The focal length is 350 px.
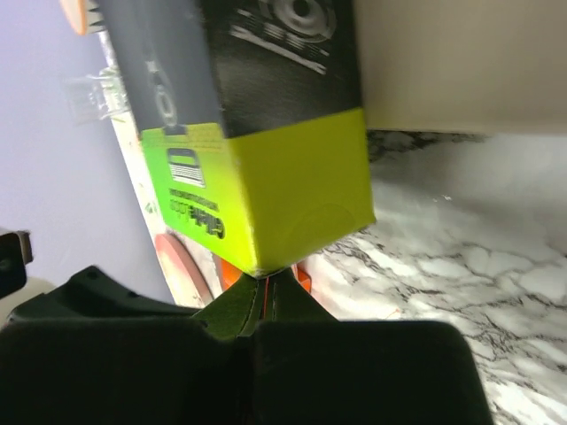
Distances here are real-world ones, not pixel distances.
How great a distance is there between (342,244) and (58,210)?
52.8cm

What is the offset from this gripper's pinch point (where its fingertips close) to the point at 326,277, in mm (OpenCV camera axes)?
(33, 23, 85)

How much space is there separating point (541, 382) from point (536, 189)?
0.258ft

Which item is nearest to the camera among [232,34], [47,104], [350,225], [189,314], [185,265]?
[232,34]

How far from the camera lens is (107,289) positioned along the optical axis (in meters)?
0.232

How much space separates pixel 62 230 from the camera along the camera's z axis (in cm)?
56.1

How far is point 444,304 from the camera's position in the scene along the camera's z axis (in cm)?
15.9

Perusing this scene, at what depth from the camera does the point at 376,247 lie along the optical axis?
0.182 meters

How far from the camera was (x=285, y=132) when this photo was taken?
101mm

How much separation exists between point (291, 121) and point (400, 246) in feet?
0.316

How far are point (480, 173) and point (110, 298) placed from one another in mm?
221

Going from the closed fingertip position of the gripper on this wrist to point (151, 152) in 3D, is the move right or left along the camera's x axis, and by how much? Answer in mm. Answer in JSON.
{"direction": "left", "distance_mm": 54}

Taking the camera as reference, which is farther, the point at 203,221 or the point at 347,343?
the point at 203,221

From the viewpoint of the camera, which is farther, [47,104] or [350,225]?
[47,104]

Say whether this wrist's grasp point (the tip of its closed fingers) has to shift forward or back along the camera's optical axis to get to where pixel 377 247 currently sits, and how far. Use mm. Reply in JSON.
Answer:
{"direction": "forward", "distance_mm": 33}

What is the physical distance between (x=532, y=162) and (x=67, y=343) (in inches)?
5.05

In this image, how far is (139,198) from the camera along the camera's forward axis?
595 mm

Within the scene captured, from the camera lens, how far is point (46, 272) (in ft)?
1.837

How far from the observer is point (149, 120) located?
140 mm

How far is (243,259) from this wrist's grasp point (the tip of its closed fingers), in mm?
39

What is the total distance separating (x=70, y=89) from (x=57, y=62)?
125 mm

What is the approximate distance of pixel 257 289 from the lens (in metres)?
0.101

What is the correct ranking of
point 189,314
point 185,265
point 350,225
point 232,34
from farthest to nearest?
1. point 185,265
2. point 189,314
3. point 350,225
4. point 232,34

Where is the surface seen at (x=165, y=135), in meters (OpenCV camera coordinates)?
(-0.046, -0.030, 0.131)

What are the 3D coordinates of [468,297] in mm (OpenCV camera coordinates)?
(78, 36, 147)

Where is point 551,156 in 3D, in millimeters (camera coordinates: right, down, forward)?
(81, -18, 104)

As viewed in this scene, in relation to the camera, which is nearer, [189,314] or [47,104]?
[189,314]
